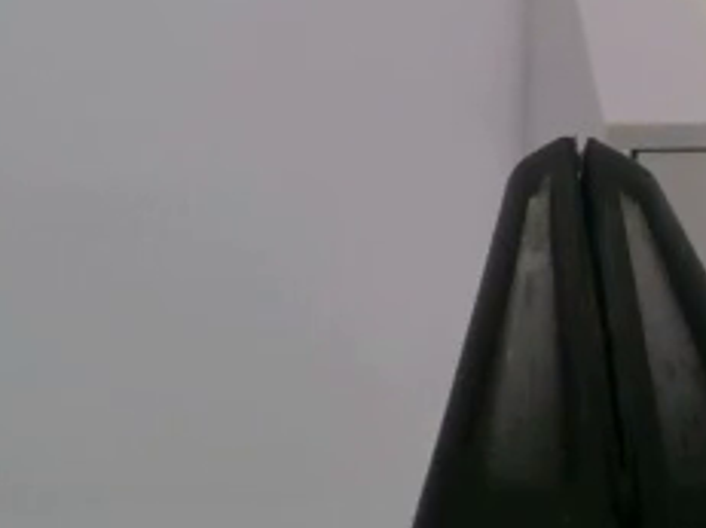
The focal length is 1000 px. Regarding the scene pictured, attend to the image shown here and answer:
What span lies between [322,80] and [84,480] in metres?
0.389

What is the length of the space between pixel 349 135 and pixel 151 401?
26.0 centimetres

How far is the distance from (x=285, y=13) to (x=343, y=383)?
0.273 metres

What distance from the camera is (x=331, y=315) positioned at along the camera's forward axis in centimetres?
64.7

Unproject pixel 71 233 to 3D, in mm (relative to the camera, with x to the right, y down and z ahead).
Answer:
(-161, -19, 615)

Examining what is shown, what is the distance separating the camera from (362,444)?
2.397 ft

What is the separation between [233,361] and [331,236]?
127mm

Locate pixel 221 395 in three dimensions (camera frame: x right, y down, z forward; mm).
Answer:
(-85, 88, 700)

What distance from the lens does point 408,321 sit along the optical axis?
2.122 feet

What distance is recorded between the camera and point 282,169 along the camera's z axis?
0.575m

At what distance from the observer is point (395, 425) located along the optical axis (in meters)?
0.715

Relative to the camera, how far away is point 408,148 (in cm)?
55.9

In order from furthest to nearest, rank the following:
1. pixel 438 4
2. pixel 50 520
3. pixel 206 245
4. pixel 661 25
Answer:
1. pixel 50 520
2. pixel 206 245
3. pixel 438 4
4. pixel 661 25

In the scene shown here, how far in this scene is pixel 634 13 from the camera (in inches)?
11.59

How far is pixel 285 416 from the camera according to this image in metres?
0.712

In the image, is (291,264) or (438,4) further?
(291,264)

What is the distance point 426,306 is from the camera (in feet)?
2.082

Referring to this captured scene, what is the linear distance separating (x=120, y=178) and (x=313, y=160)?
0.109 m

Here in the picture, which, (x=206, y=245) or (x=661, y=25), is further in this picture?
(x=206, y=245)

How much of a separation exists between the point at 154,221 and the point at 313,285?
0.101 m

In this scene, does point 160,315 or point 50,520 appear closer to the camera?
point 160,315

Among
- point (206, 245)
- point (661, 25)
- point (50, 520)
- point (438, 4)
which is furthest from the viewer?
point (50, 520)

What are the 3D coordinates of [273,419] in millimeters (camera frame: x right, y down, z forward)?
(-52, 107, 715)
